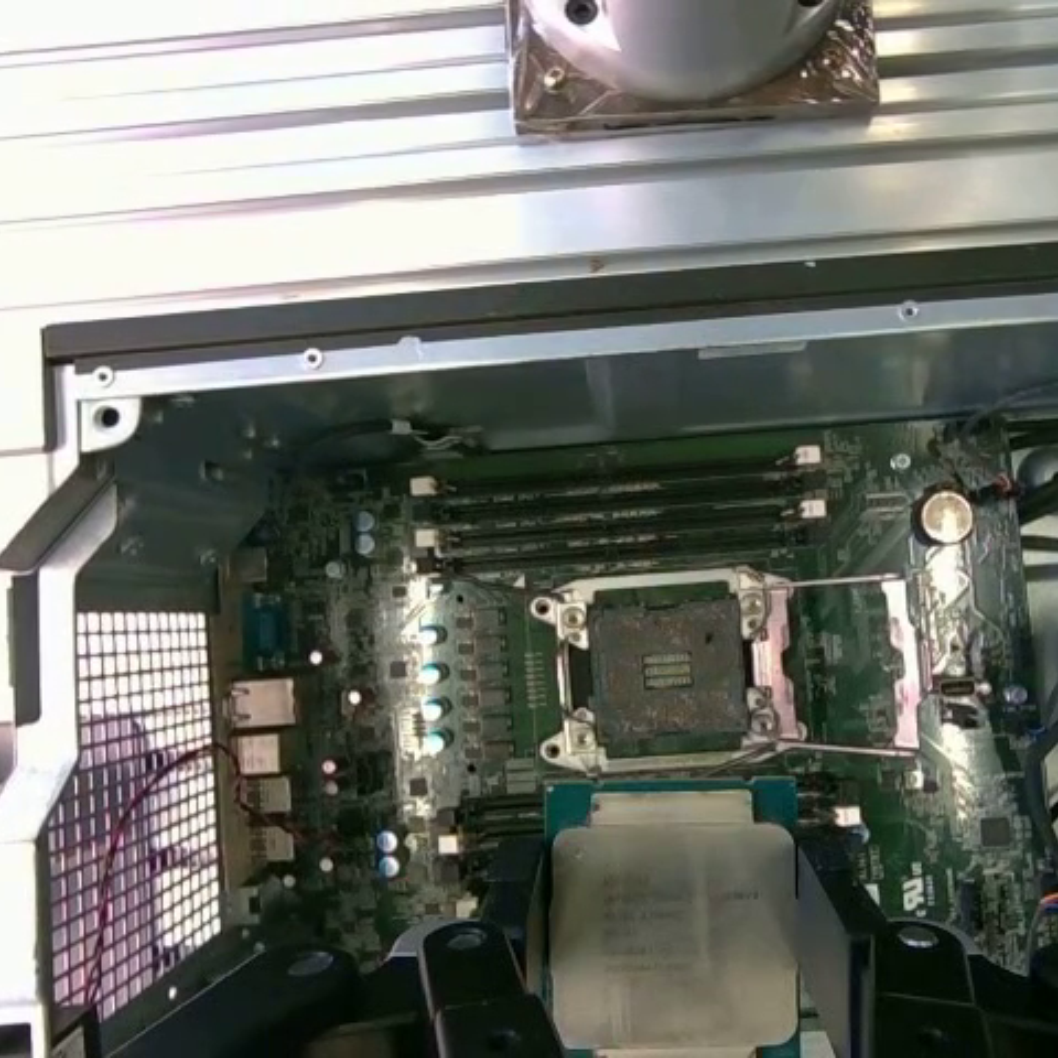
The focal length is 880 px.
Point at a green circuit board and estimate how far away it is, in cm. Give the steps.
Location: (437, 688)
Endpoints: (292, 729), (1025, 691)
Apparent size = sqrt((1025 - 292)^2 + (729 - 691)^2) = 734 px
Physical size ≈ 28.3 cm
Distance = focal length * physical size / apparent size = 880 * 28.3 / 734 = 33.9 cm
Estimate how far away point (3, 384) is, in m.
0.202
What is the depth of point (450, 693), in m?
0.342
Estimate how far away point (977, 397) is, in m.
0.321
